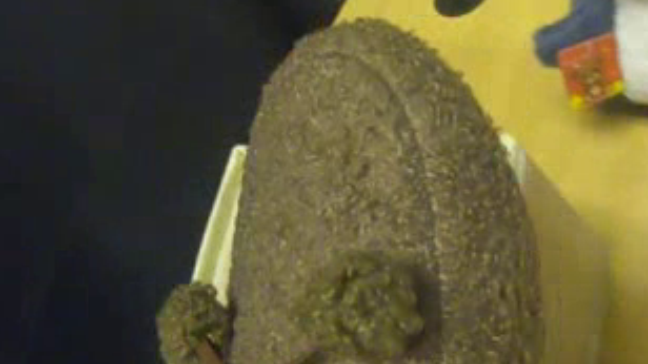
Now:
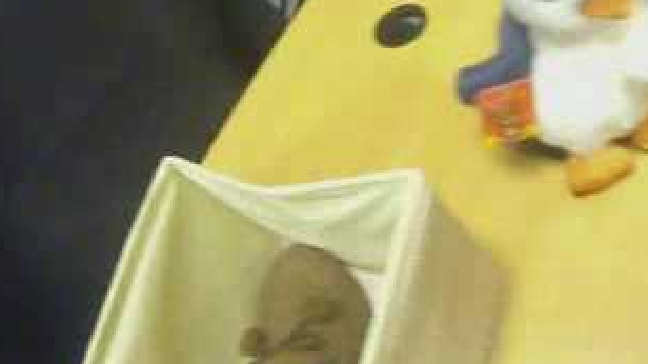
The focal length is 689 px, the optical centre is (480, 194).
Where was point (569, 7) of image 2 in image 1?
out of view
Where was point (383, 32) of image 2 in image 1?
[444, 1]
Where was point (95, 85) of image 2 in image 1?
[150, 83]
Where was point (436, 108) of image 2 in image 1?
[514, 72]
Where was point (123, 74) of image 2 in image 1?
[177, 70]
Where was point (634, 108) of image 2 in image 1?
out of view
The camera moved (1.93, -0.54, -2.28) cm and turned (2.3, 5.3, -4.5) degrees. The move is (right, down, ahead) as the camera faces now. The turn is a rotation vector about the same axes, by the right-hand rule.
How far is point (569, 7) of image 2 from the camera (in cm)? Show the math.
In image 1: out of view, so can't triangulate
Depth ≈ 37.2 cm
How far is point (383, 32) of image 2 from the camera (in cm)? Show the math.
In image 1: (444, 1)
Lens distortion: too large to triangulate
Depth ≈ 67.8 cm
